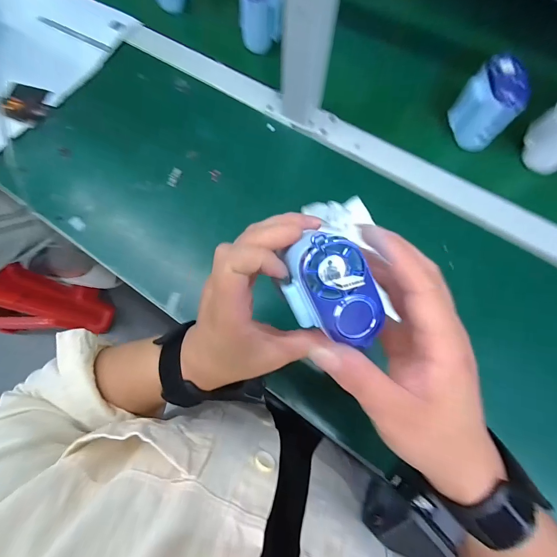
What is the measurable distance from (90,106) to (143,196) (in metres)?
0.148

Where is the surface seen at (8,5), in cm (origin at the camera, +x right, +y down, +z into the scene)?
(-44.9, -45.5, 44.7)

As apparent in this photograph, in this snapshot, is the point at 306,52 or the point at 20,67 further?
the point at 20,67

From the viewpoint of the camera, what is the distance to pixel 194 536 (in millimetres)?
178

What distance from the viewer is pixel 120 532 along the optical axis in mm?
169

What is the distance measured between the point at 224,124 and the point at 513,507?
0.517m

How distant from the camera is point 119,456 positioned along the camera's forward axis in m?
0.214

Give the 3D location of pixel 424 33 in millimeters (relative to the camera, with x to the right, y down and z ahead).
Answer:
(290, -493, 594)

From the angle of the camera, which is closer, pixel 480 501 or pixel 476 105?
pixel 480 501

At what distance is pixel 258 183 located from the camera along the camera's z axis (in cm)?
52.6

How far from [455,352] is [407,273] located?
0.047 meters

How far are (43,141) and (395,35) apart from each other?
682 millimetres

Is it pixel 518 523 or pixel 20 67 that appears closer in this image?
pixel 518 523

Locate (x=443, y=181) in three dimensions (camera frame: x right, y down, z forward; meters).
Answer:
(0.219, -0.133, 0.414)

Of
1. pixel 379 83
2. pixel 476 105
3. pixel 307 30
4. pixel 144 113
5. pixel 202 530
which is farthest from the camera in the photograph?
pixel 379 83

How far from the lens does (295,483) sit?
237mm

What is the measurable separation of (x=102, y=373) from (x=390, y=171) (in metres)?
0.410

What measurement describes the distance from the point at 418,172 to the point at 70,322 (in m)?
1.080

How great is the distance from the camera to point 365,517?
20.3 centimetres

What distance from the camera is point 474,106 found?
1.203ft

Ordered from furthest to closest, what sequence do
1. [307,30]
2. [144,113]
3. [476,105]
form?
[144,113]
[476,105]
[307,30]

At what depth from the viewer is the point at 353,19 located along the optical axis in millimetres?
597

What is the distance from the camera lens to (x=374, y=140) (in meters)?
0.410
